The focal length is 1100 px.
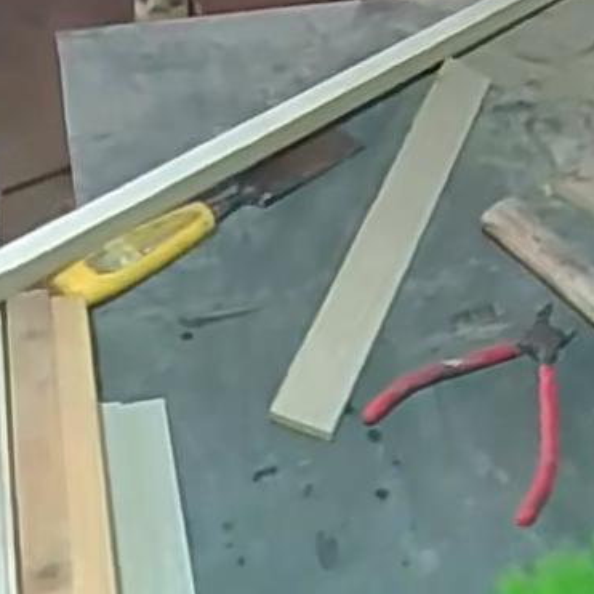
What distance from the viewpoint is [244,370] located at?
26.24 inches

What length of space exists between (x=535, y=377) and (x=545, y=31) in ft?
1.119

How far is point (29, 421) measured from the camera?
0.618m

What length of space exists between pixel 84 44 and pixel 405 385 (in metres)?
0.403

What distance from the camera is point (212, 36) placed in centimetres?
87.1

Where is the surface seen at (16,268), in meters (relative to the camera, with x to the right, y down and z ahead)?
(-0.168, -0.018, 0.676)

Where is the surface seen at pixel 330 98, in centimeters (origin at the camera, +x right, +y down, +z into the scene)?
(2.5, -14.6, 80.2)

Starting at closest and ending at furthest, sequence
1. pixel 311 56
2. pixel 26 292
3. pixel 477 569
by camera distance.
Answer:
pixel 477 569, pixel 26 292, pixel 311 56

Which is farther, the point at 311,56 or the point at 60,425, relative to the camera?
the point at 311,56

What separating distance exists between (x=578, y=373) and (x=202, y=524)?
24.7 cm

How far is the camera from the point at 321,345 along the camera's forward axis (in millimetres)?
674

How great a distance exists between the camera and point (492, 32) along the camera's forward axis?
0.864 meters

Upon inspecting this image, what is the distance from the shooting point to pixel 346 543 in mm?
607

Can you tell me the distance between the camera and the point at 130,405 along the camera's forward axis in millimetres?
643

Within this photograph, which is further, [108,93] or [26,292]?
[108,93]

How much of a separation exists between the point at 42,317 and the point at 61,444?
81mm

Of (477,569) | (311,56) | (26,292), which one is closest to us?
(477,569)

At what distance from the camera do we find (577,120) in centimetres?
81.3

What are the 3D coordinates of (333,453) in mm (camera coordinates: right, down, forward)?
(22, 90, 638)

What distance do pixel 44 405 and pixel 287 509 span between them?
146mm

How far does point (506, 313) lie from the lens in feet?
2.311

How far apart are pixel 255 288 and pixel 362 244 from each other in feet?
0.258

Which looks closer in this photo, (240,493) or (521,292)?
(240,493)
